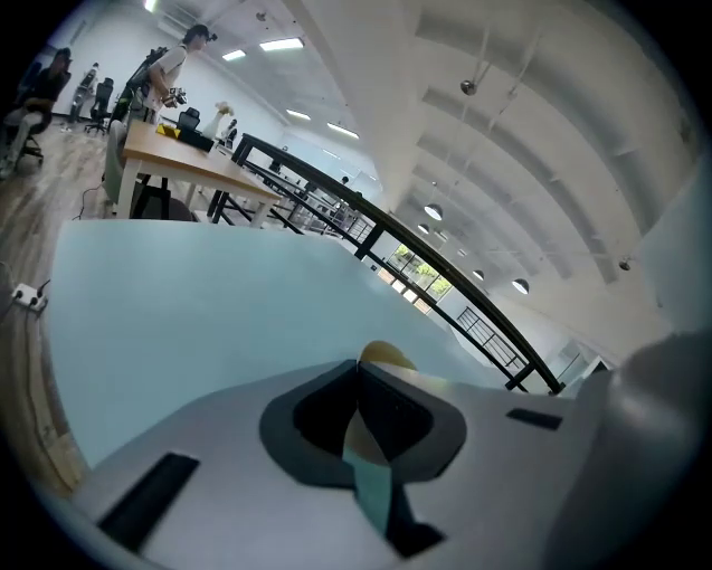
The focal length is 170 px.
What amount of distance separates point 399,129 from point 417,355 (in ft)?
15.13

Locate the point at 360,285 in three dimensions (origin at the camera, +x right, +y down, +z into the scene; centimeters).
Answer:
(1.3, 0.2, 49.9)

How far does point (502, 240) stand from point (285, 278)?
589.3cm

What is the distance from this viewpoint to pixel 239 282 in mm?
191

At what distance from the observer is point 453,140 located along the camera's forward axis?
7.945 feet

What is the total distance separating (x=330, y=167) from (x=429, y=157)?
3038 mm

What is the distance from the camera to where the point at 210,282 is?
157mm

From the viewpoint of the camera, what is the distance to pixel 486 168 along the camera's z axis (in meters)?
2.47

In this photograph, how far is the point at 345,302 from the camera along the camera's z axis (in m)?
0.34

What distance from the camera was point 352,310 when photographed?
1.092 ft

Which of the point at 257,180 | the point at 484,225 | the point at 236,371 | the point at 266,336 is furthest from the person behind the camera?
the point at 484,225

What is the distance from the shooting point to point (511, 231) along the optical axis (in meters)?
3.40

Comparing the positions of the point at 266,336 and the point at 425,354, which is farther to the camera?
the point at 425,354

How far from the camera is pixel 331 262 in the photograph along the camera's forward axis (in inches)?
19.80

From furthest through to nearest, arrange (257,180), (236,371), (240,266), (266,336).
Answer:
(257,180) > (240,266) > (266,336) > (236,371)

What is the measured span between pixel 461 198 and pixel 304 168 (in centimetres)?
462.7

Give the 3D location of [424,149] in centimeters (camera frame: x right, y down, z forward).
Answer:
(159.9, -318.9, 313.3)

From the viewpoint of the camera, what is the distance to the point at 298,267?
0.34 m

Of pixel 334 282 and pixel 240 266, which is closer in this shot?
pixel 240 266

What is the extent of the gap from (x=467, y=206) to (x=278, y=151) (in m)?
4.89

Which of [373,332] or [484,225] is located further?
[484,225]

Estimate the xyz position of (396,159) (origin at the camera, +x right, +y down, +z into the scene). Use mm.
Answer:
(1114, -3493, 3945)

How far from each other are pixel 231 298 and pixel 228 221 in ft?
4.94
